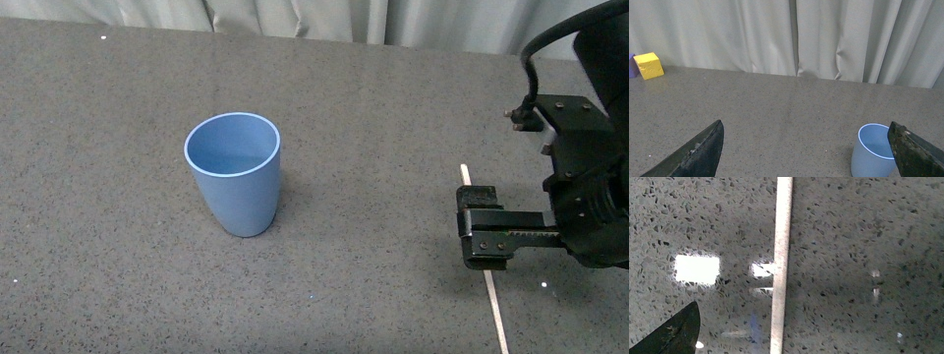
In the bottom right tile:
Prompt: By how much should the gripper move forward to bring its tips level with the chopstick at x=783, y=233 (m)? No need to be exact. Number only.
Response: 0.04

